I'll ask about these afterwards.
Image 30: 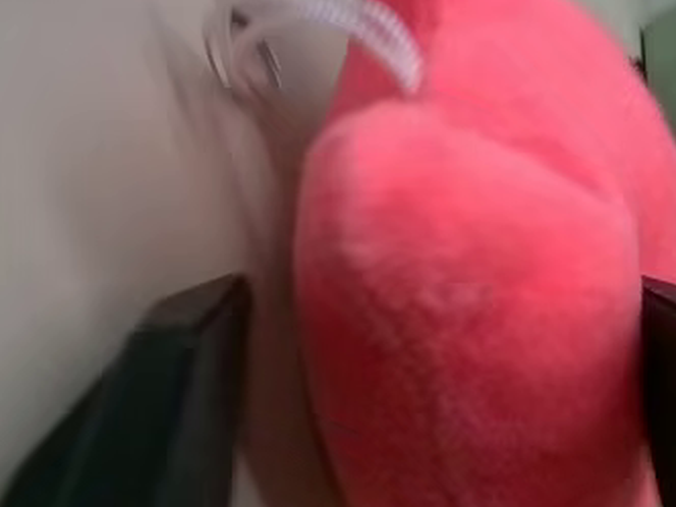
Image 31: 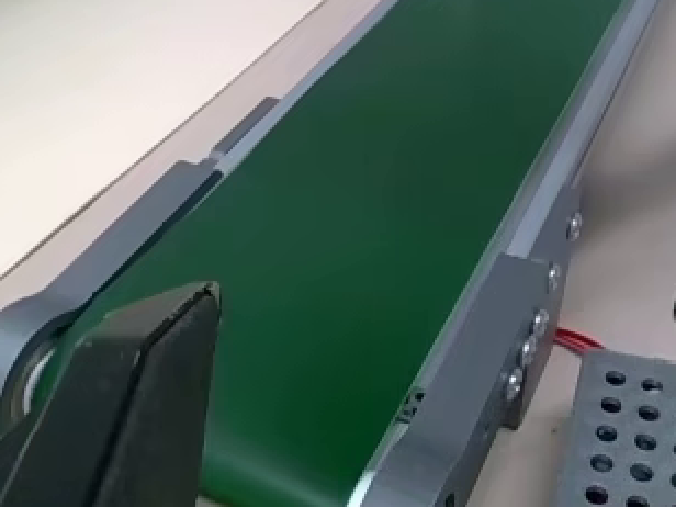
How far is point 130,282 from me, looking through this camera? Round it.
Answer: 21cm
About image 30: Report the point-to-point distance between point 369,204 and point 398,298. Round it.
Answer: 1cm
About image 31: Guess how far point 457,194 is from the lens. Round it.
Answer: 23cm
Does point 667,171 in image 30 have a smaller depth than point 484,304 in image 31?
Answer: Yes
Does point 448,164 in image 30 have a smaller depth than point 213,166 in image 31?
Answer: Yes
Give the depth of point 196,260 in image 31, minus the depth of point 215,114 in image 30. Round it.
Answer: 10cm
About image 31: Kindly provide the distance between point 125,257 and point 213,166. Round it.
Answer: 4cm
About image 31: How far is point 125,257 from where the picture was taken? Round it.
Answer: 22cm
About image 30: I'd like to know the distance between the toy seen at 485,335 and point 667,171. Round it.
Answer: 7cm
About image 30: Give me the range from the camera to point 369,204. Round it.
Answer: 8cm
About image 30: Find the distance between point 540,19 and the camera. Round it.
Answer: 12cm
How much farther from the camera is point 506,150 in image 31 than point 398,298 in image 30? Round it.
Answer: 17cm
